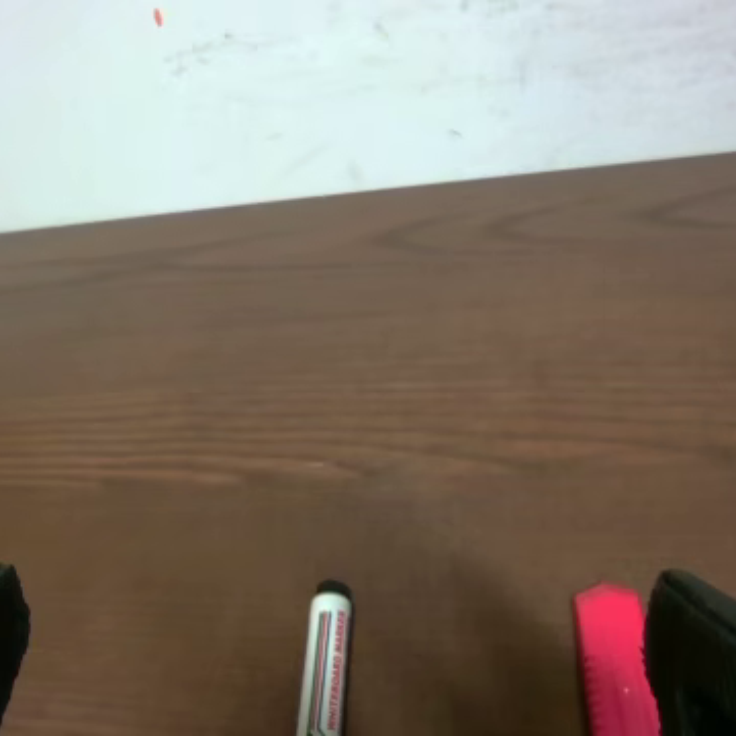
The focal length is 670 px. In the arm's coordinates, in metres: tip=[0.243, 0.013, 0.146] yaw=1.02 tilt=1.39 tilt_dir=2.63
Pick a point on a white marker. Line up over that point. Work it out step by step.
White marker: pixel (328, 655)
Spot straight below the gripper: below the image
Offset right in the image: about -0.021 m
Offset up in the image: about 0.075 m
Image right, in the arm's axes = (cos(yaw), sin(yaw)) = (cos(1.02), sin(1.02)) = (0.523, 0.852)
Image up, in the arm's axes = (-sin(yaw), cos(yaw)) = (-0.852, 0.523)
Move = offset right * image right + offset up * image up = -0.021 * (0.523, 0.852) + 0.075 * (-0.852, 0.523) = (-0.075, 0.021) m
Target = tip + move = (0.243, 0.013) + (-0.075, 0.021) = (0.168, 0.034) m
Distance to move = sqrt((-0.075)^2 + 0.021^2) = 0.078 m
Lined up before moving (within 0.02 m)? 0.078 >= 0.02, so no
